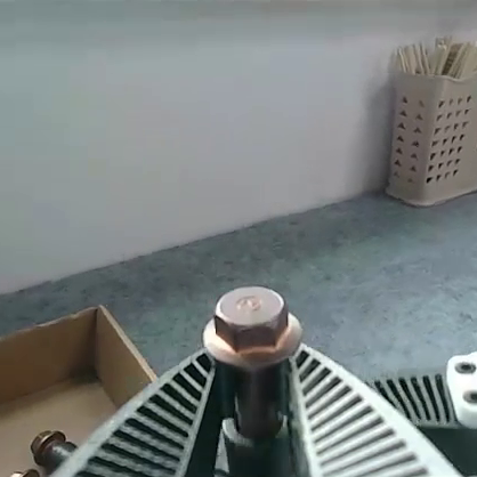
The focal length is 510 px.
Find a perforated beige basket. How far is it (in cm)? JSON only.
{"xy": [442, 127], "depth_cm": 59.8}
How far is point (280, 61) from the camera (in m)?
0.526
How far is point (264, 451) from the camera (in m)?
0.126
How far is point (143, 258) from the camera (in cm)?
52.7
